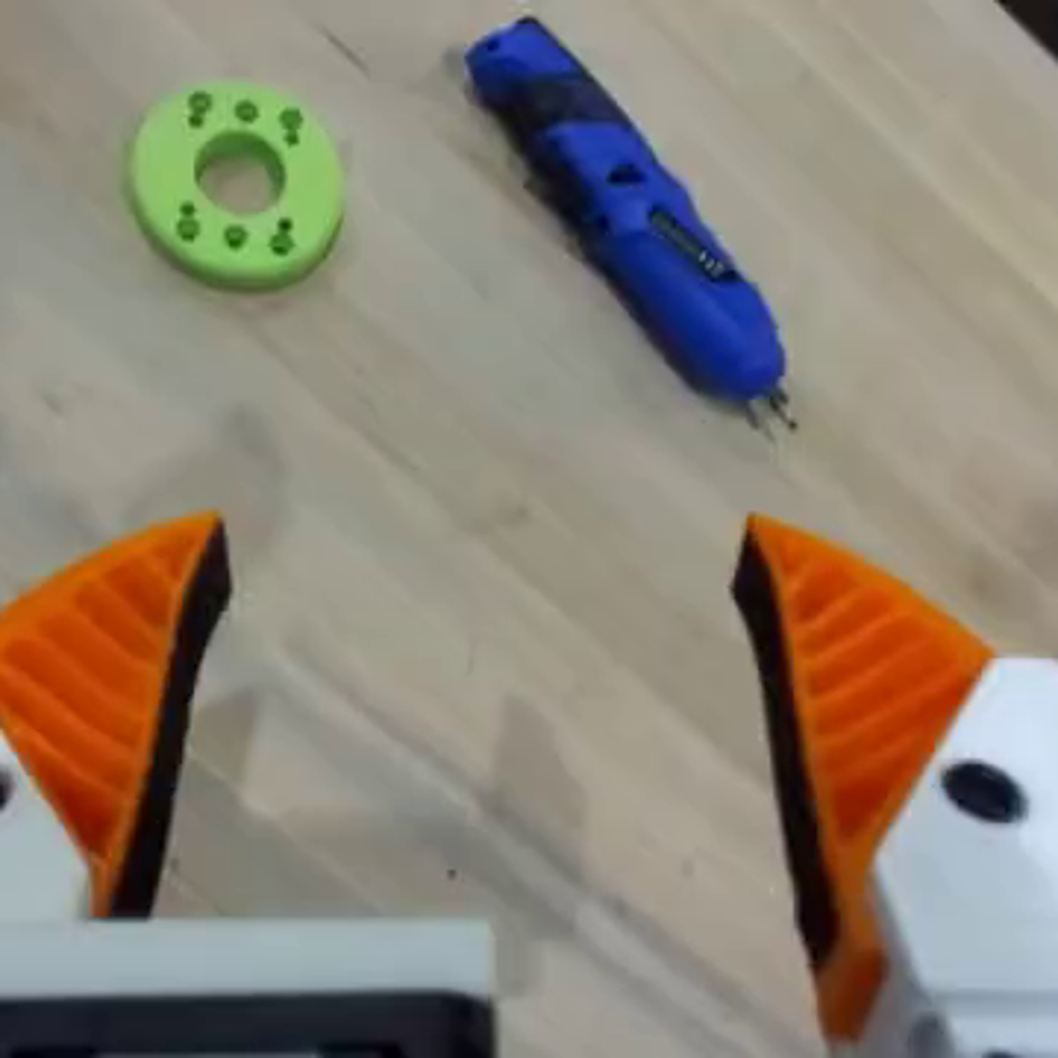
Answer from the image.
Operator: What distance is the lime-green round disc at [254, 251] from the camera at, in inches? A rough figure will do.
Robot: It's about 18 in away.
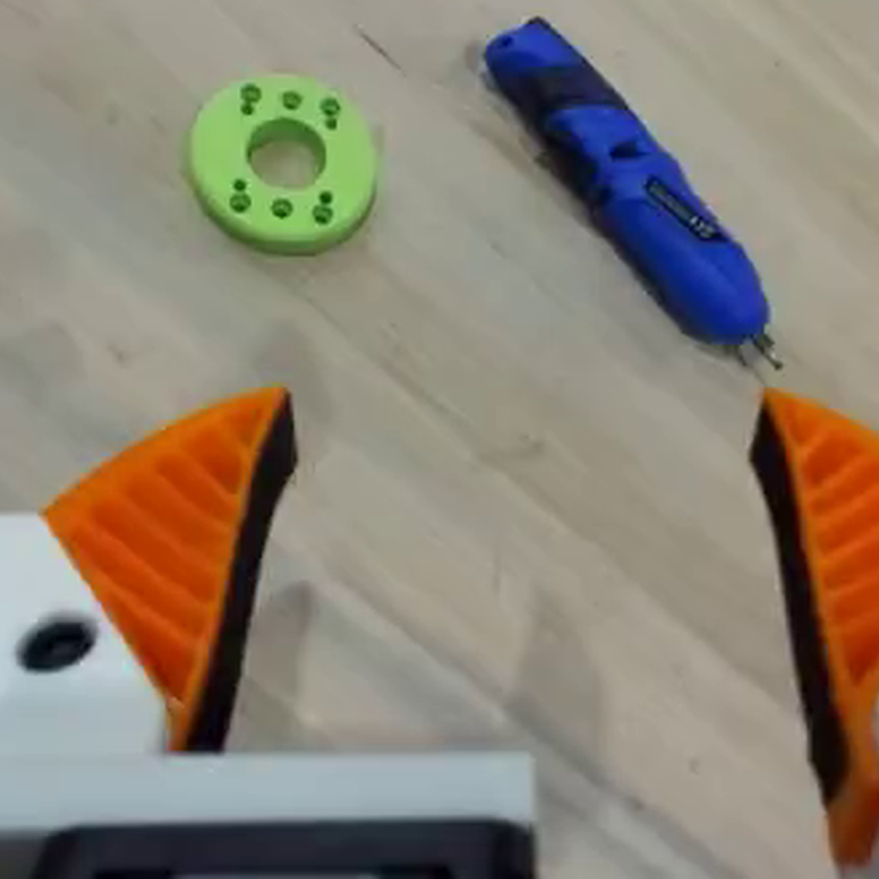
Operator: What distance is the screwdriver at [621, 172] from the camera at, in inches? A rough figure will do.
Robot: It's about 19 in away.
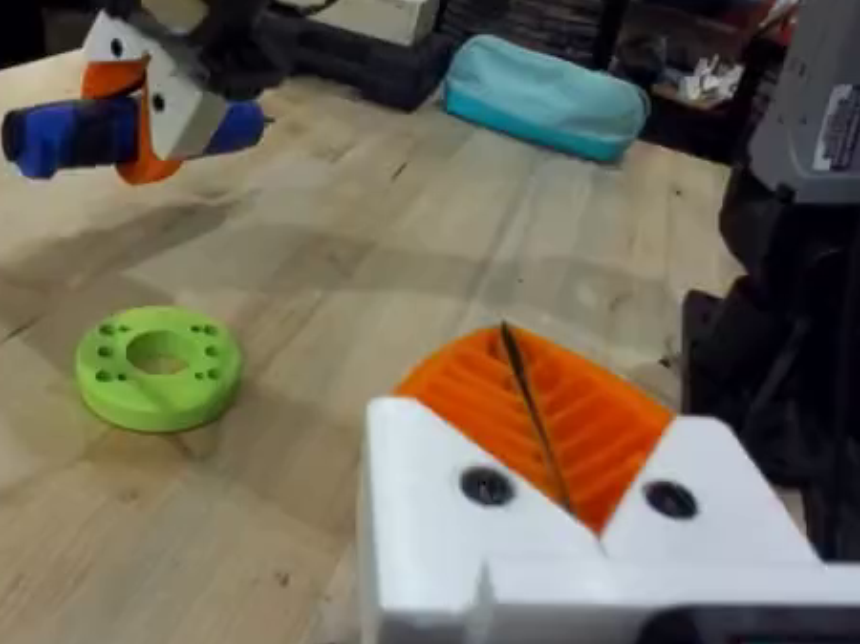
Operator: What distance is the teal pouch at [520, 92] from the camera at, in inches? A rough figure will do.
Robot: It's about 32 in away.
